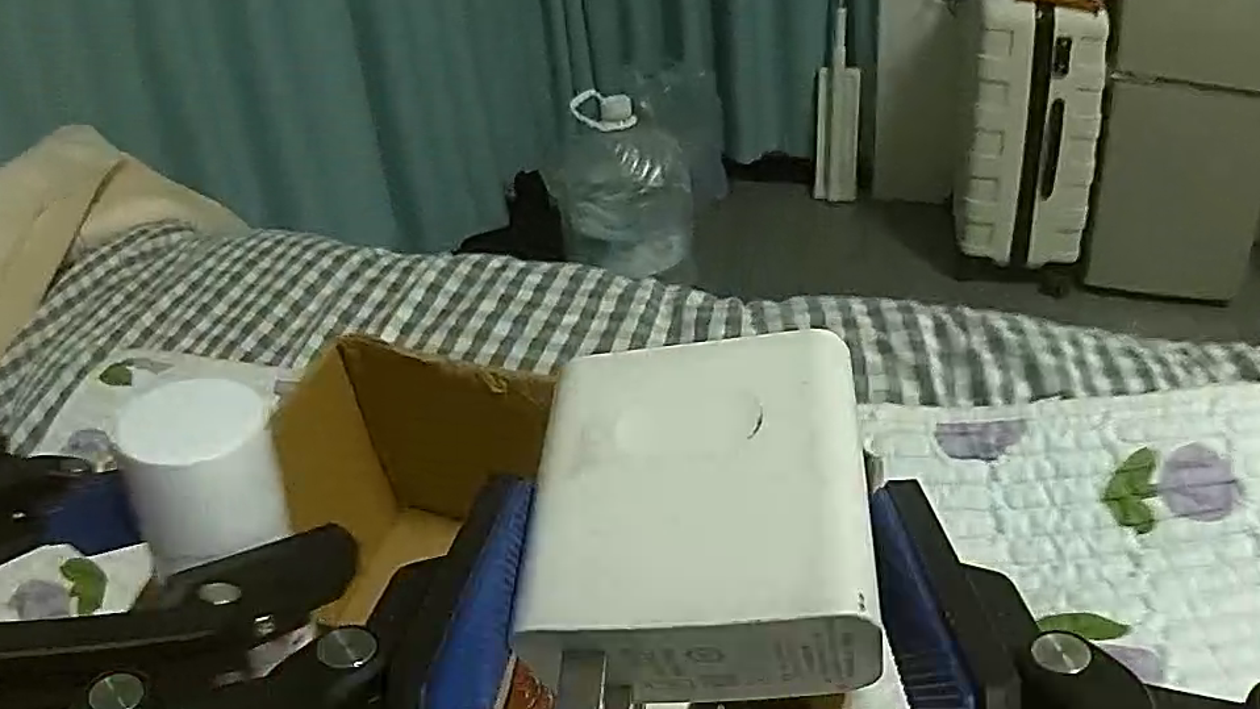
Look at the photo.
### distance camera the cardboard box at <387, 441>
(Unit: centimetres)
Around 33 cm

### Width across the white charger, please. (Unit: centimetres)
Around 5 cm

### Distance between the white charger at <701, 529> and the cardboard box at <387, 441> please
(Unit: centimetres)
Around 26 cm

